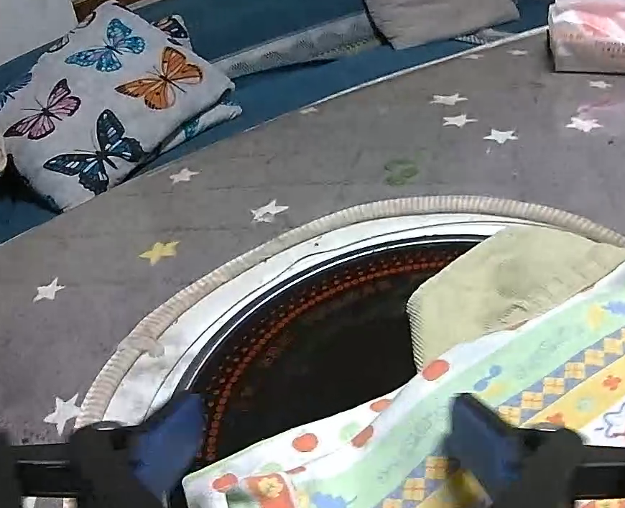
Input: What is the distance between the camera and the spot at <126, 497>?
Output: around 7.3 centimetres
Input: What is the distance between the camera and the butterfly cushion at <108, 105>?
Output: around 127.2 centimetres
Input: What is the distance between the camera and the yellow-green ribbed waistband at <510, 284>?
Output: around 23.4 centimetres
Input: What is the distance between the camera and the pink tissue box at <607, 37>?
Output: around 42.2 centimetres
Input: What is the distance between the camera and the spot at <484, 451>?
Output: around 11.3 centimetres
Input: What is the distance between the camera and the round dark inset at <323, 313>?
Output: around 26.2 centimetres
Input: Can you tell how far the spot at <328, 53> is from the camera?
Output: around 179.5 centimetres
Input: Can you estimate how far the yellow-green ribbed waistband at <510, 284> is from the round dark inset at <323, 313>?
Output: around 9.1 centimetres
